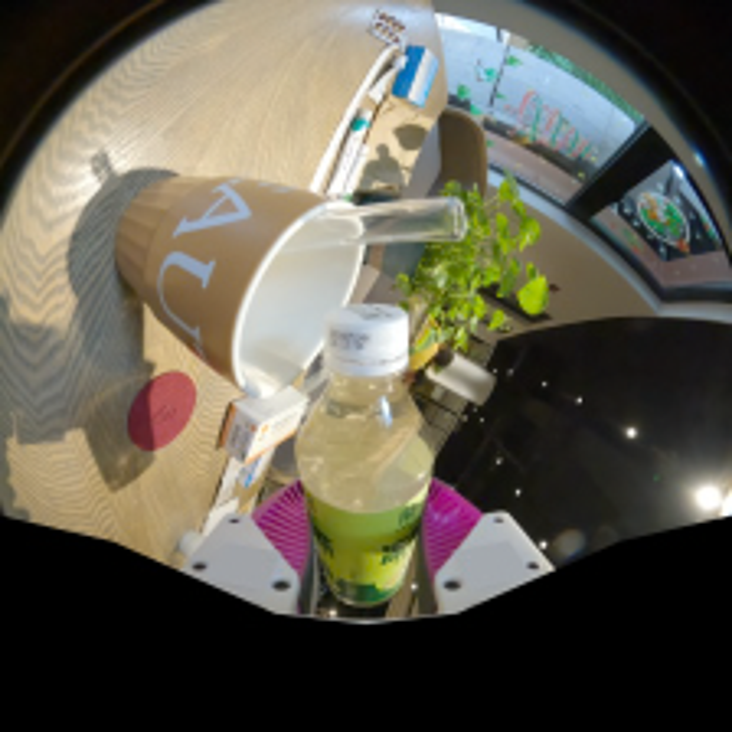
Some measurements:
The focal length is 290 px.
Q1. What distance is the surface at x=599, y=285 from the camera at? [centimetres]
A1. 162.0 cm.

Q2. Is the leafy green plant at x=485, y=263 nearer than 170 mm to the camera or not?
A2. No.

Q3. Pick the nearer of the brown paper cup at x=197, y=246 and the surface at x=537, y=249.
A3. The brown paper cup at x=197, y=246.

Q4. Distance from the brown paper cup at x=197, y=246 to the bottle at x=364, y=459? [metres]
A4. 0.091 m.

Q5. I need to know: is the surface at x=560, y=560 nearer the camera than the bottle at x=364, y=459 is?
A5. No.

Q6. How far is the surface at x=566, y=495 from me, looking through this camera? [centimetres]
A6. 193.4 cm.

